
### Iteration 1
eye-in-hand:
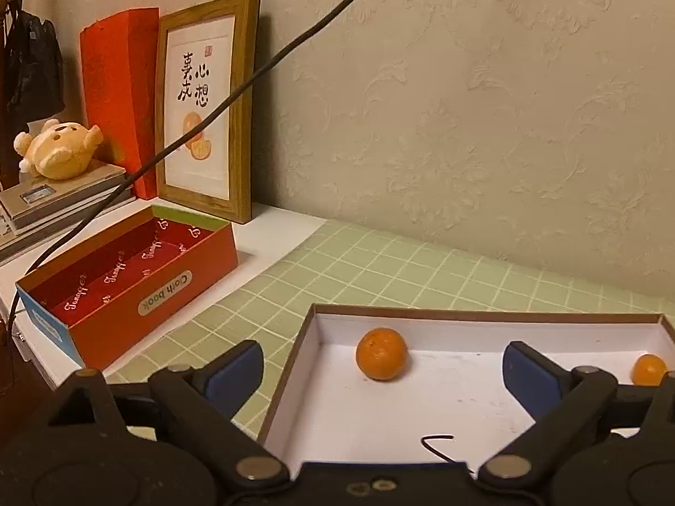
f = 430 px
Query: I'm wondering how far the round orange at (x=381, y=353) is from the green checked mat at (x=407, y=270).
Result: 17.3 cm

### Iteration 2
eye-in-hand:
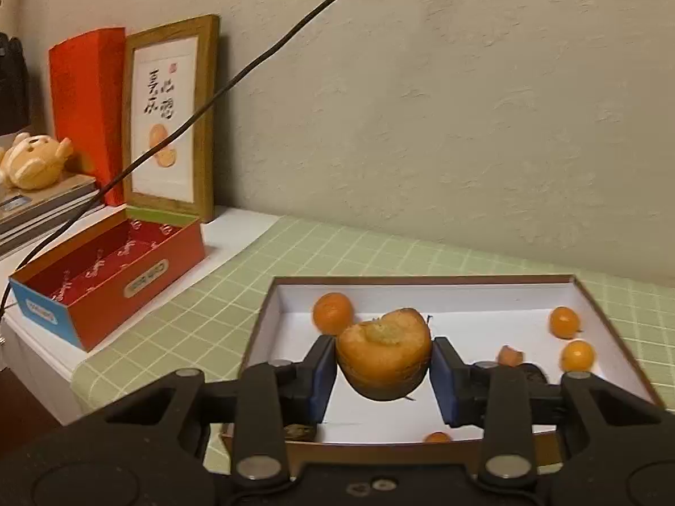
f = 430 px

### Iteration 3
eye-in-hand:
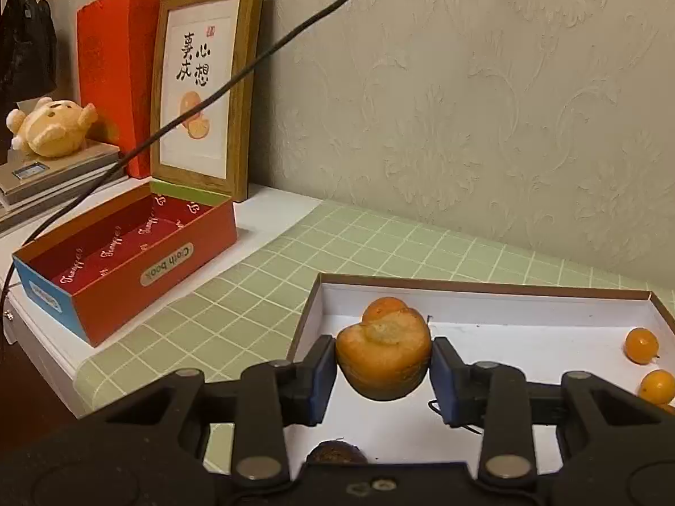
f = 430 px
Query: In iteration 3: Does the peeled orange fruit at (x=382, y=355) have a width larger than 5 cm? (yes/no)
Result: No
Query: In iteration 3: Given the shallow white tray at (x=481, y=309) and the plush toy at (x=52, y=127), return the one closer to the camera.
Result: The shallow white tray
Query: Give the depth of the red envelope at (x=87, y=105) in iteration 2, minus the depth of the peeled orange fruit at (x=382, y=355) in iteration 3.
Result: 52.5 cm
